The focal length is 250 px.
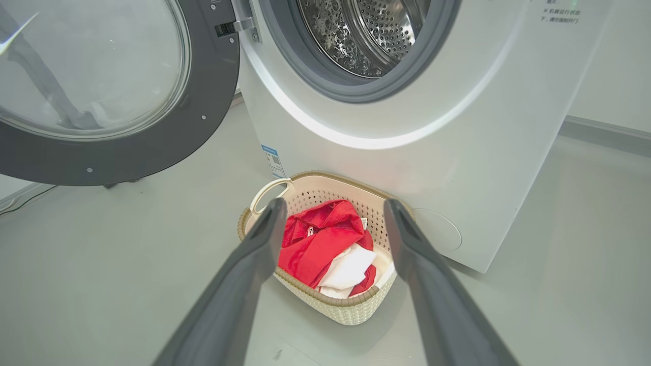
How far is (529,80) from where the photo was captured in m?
0.246

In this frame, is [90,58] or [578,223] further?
[578,223]

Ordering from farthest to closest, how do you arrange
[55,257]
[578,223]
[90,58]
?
[55,257] → [578,223] → [90,58]

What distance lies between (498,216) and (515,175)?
7.8cm

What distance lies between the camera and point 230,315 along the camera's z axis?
2.56 inches

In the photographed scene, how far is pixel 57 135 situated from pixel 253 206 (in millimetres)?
301

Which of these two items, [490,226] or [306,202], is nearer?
[490,226]

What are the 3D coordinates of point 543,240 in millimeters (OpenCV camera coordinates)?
(467, 80, 515)

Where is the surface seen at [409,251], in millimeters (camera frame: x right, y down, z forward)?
(31, 18, 92)

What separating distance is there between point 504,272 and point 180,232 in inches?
30.31

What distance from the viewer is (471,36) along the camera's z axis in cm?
26.8

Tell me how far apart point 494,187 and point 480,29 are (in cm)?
19.6

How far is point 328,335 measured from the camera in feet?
1.452

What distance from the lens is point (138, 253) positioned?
0.639 m

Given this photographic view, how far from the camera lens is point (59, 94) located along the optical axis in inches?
12.60

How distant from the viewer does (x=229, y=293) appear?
7.0 centimetres

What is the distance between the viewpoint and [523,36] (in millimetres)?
229

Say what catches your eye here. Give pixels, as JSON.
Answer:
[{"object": "steel drum", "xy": [366, 30]}]
